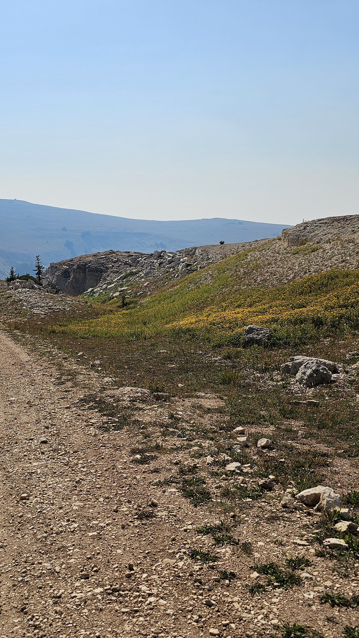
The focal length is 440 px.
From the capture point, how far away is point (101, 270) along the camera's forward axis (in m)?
78.8

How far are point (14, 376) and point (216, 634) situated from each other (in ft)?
50.6

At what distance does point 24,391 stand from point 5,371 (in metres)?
3.84

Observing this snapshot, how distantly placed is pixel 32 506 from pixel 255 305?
24.1 m

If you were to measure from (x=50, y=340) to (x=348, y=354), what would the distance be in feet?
56.6

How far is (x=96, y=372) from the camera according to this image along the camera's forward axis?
63.5 ft

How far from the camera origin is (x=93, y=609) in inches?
242

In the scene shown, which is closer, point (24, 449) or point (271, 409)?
point (24, 449)

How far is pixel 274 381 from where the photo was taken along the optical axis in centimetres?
1738

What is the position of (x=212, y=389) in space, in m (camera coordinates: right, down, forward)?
(1.24, 2.69, 16.73)

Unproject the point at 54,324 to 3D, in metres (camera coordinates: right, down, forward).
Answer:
(-9.70, 0.49, 33.70)

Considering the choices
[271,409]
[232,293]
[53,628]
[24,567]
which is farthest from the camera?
[232,293]

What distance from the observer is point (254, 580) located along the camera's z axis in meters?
6.66

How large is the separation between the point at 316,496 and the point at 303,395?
23.9 ft

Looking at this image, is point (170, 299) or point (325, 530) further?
point (170, 299)

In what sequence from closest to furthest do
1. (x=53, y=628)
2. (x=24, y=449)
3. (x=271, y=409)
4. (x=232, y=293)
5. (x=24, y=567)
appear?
(x=53, y=628) → (x=24, y=567) → (x=24, y=449) → (x=271, y=409) → (x=232, y=293)

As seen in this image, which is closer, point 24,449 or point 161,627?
point 161,627

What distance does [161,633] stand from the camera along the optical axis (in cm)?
577

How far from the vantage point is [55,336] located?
1136 inches

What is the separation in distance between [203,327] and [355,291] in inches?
355

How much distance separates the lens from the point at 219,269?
4475 centimetres

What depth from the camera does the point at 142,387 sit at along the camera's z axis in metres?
16.9

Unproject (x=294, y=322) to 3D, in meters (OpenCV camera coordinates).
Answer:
(6.13, 0.20, 24.17)
